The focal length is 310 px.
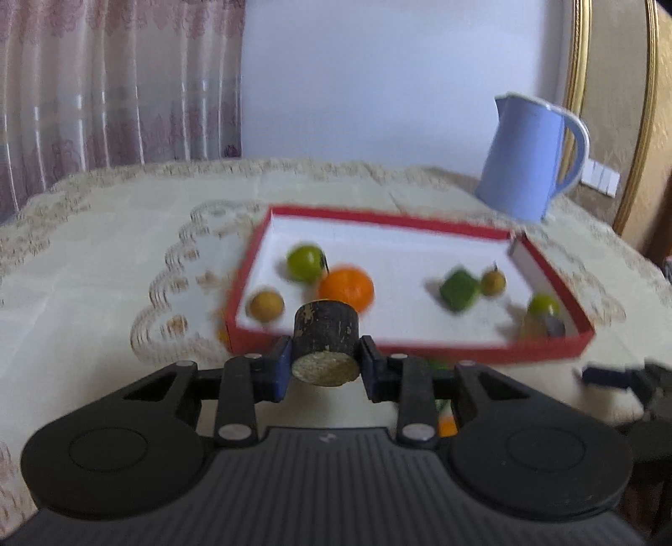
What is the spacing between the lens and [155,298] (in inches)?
9.63

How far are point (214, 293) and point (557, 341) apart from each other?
29.3cm

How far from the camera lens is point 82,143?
0.587 meters

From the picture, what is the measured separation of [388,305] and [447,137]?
0.998 m

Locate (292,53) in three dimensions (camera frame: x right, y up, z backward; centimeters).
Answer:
(-13.4, 81.4, -99.5)

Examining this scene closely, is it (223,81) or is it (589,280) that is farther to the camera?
(223,81)

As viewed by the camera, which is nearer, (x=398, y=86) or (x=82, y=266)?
(x=82, y=266)

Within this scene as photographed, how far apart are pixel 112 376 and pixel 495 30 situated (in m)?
1.277

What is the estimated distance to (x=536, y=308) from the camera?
9.59 inches

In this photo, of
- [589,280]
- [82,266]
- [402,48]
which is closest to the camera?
[82,266]

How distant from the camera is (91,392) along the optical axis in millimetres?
157

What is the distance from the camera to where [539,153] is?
1.448 ft

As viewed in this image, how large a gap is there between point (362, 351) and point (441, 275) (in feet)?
0.699

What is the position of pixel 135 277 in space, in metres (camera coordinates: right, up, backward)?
(-0.187, -0.011, -0.264)

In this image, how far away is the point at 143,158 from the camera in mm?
804

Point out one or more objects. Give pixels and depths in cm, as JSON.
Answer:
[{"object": "red tray", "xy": [482, 347], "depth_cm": 19.1}]

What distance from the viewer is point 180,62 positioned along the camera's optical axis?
0.832 metres

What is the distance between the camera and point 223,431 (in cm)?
6.0
